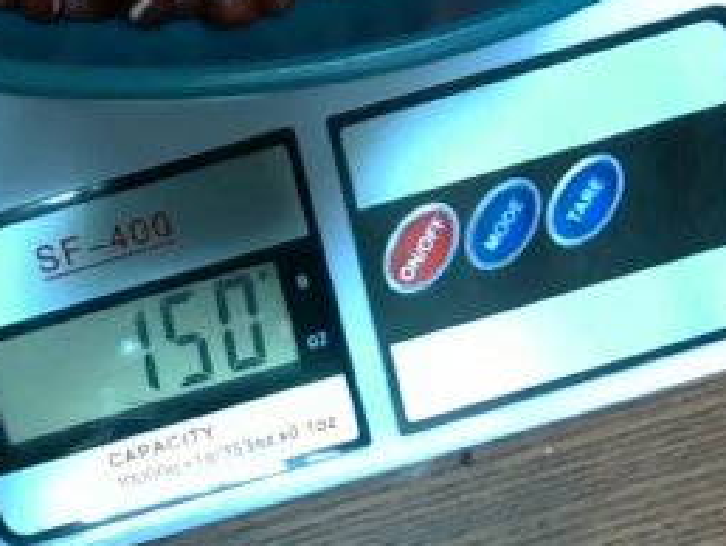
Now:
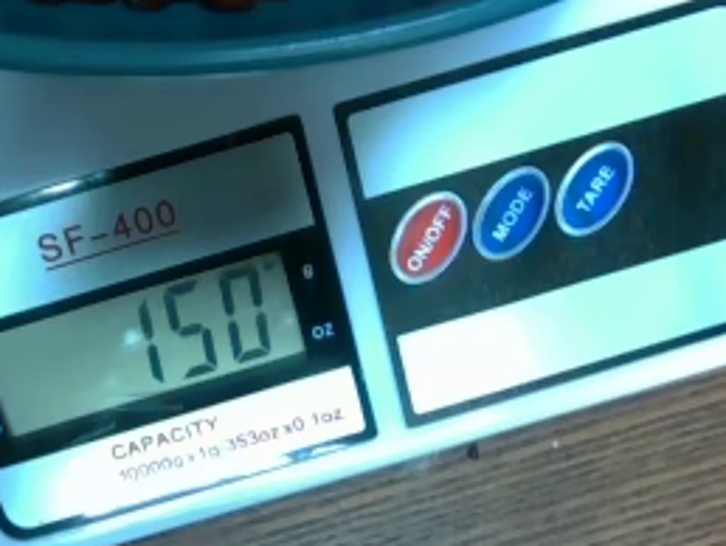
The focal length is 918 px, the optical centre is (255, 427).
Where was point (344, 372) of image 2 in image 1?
[338, 381]
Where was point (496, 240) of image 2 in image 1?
[488, 250]
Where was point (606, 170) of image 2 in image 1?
[596, 181]
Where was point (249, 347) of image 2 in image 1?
[244, 356]
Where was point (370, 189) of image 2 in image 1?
[363, 200]
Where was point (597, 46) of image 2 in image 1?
[586, 59]
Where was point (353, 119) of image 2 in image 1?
[346, 131]
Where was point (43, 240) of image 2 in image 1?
[41, 251]
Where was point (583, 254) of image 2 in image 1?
[574, 264]
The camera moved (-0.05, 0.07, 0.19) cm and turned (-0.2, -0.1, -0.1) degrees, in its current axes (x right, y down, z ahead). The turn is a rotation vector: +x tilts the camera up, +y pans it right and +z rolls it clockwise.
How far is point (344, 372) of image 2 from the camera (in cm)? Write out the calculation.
Match in image 1: (338, 381)
Lens distortion: small
Corrected for the turn = (338, 381) rotated by (0.2, 0.1, 0.1) degrees = (340, 378)
Shift in y = 378 - 372 = 6 px, too small to triangulate
Estimated depth: about 15.8 cm
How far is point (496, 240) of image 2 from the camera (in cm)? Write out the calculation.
Match in image 1: (488, 250)
Lens distortion: small
Corrected for the turn = (488, 250) rotated by (0.2, 0.1, 0.1) degrees = (490, 247)
Shift in y = 247 - 240 = 7 px, too small to triangulate
Estimated depth: about 15.3 cm
